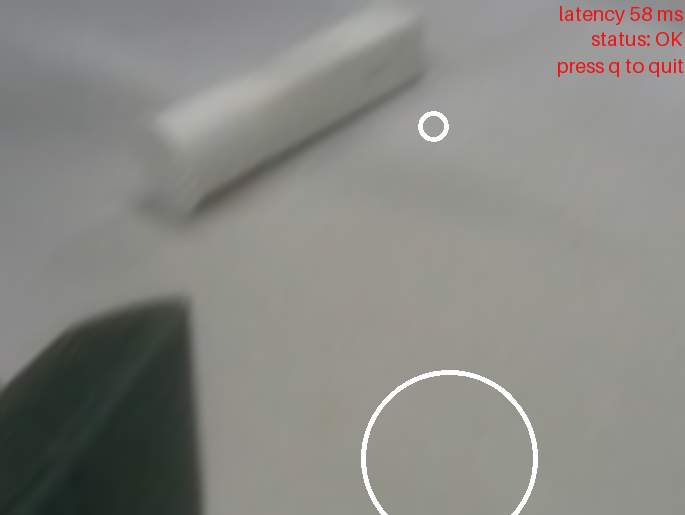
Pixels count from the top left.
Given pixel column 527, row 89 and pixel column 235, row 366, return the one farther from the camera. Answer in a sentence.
It would be pixel column 527, row 89.

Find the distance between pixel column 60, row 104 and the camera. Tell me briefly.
0.346 meters.

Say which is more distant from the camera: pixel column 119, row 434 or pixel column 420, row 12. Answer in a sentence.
That's pixel column 420, row 12.

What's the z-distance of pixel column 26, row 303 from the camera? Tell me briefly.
0.267 meters or so.

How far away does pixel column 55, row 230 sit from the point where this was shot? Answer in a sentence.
I'd estimate 0.290 meters.

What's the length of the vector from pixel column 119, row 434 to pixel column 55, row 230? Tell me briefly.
roughly 0.219 meters

